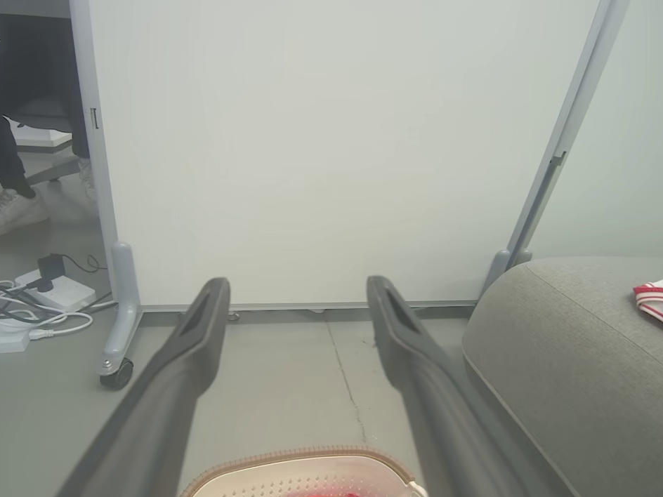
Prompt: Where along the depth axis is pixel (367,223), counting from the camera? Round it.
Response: 0.79 m.

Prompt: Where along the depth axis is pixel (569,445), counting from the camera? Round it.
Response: 0.49 m.

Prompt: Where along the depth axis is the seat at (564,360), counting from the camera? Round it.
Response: 0.51 m.

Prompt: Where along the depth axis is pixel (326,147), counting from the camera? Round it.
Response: 0.68 m.

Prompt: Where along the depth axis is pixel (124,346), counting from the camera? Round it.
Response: 0.64 m.

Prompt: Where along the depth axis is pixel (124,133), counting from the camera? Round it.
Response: 0.56 m.

